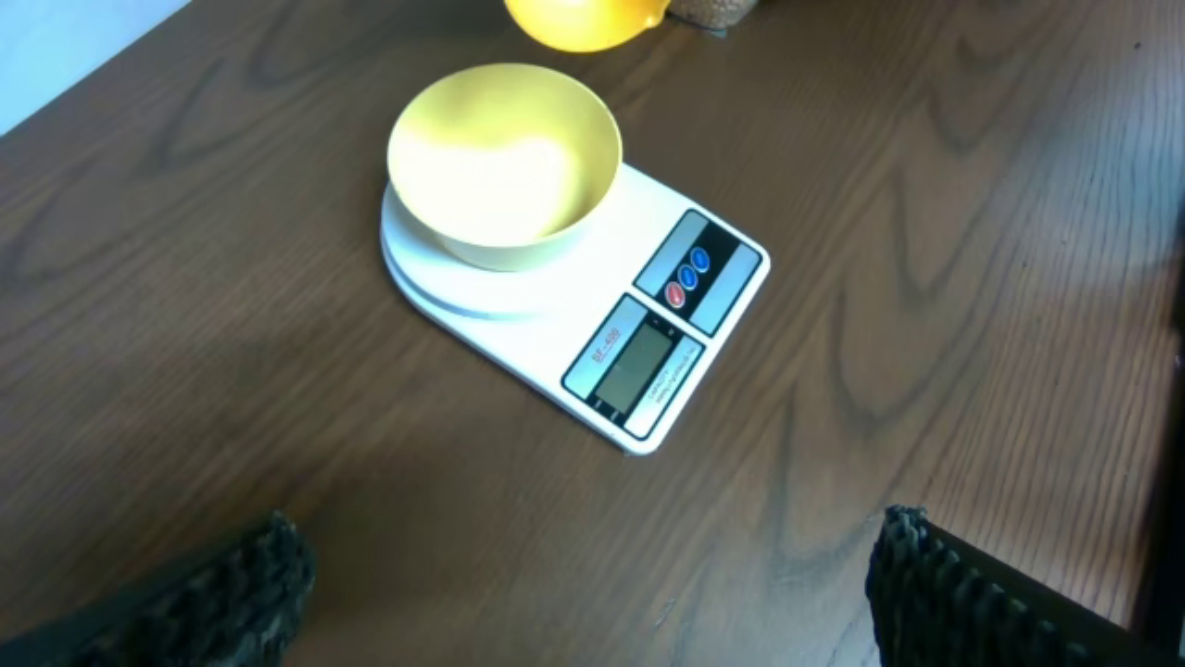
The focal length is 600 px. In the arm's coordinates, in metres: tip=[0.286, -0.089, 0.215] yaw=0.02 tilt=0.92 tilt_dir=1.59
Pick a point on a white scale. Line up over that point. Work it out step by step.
White scale: at (606, 325)
Where the gripper would land: (588, 605)
Offset right in the image ≈ 0.008 m
Offset up in the image ≈ 0.144 m
Image right, in the arm's axes = (cos(yaw), sin(yaw)) = (cos(0.02), sin(0.02)) = (1.000, 0.020)
Image up, in the arm's axes = (-sin(yaw), cos(yaw)) = (-0.020, 1.000)
Move = offset right × image right + offset up × image up = 0.008 × (1.000, 0.020) + 0.144 × (-0.020, 1.000) = (0.005, 0.144) m
New position = tip + move = (0.286, -0.089) + (0.005, 0.144) = (0.291, 0.055) m
Distance to move = √(0.005² + 0.144²) = 0.144 m
Lined up already (within 0.02 m)? 0.144 ≥ 0.02, so no
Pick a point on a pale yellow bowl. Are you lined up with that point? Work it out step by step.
Pale yellow bowl: at (504, 149)
Where the gripper would land: (588, 605)
Offset right in the image ≈ -0.054 m
Offset up in the image ≈ 0.246 m
Image right, in the arm's axes = (cos(yaw), sin(yaw)) = (cos(0.02), sin(0.02)) = (1.000, 0.020)
Image up, in the arm's axes = (-sin(yaw), cos(yaw)) = (-0.020, 1.000)
Move = offset right × image right + offset up × image up = -0.054 × (1.000, 0.020) + 0.246 × (-0.020, 1.000) = (-0.059, 0.245) m
New position = tip + move = (0.286, -0.089) + (-0.059, 0.245) = (0.227, 0.156) m
Distance to move = √((-0.059)² + 0.245²) = 0.252 m
Lined up (within 0.02 m)? 0.252 ≥ 0.02, so no
